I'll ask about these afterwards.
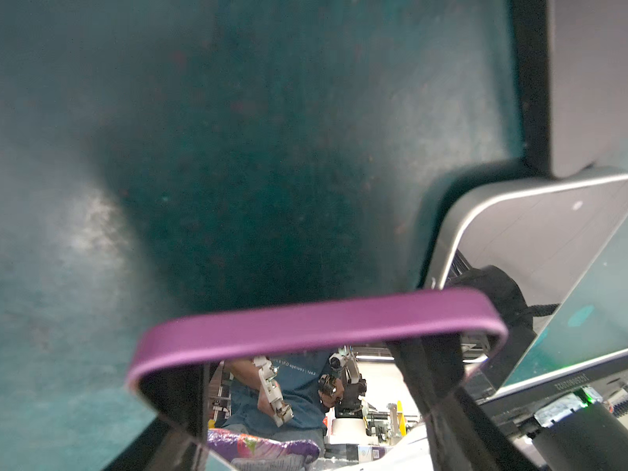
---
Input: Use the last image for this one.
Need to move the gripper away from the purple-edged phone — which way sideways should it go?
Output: Right.
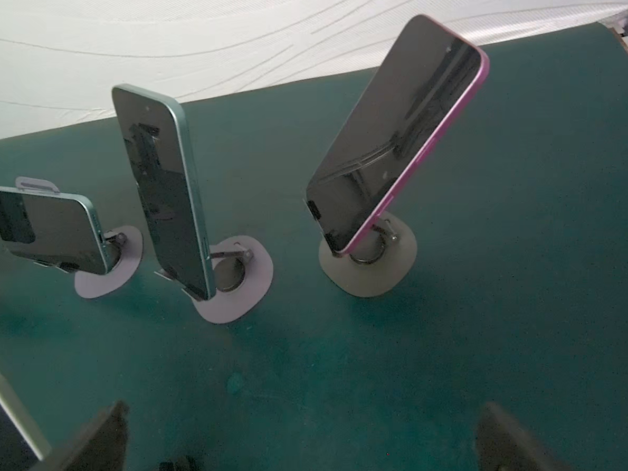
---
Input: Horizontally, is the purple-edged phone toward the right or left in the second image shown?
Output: Right.
